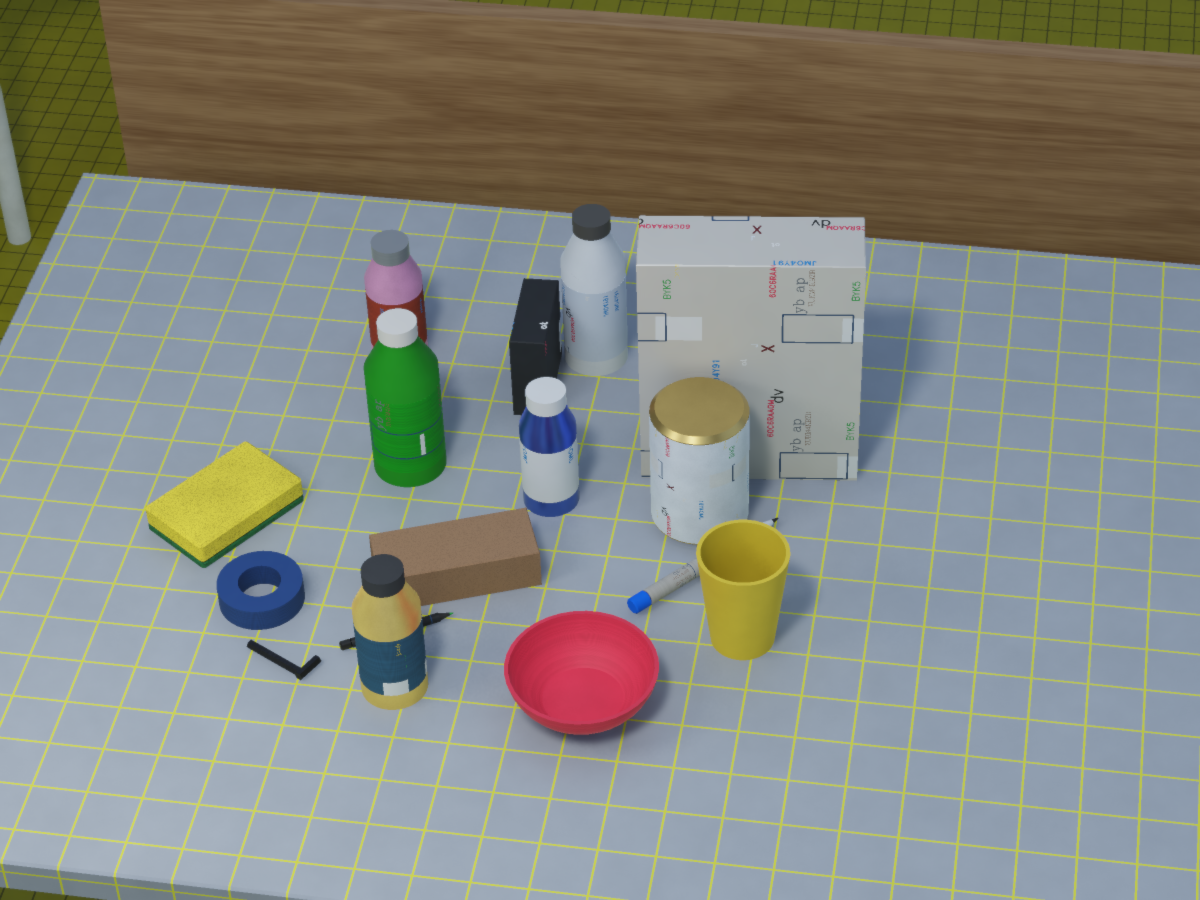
### distance camera the box @ (x=535, y=337)
A rough figure will do.
227 cm

### Which is nearer to the camera, would you say: point (x=569, y=202) or point (x=605, y=827)?
Point (x=605, y=827)

### How far is the bowl @ (x=581, y=671) from me, looking through this camera? A rough figure will do.
211 cm

### 400 cm — is the bottle @ (x=548, y=450) closer than that to the camera? (yes/no)
Yes

### What depth would a depth sensor at the camera report for point (x=533, y=871)? A rough figure will do.
198 cm

### Is point (x=754, y=456) in excess of 300 cm from the lens? (yes/no)
No

